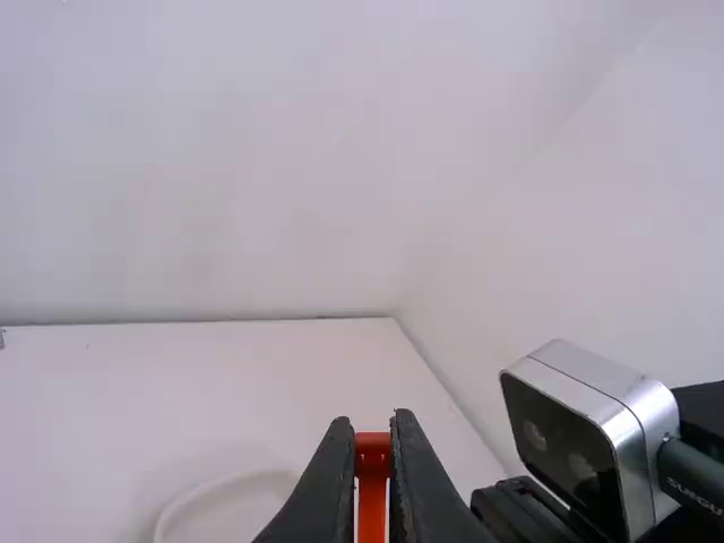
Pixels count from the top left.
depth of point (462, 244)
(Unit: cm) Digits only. 100.5
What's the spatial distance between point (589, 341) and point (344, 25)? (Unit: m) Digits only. 0.697
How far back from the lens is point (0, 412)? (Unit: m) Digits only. 0.416
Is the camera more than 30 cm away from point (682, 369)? yes
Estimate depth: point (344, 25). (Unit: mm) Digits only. 478
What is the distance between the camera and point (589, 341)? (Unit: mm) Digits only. 837
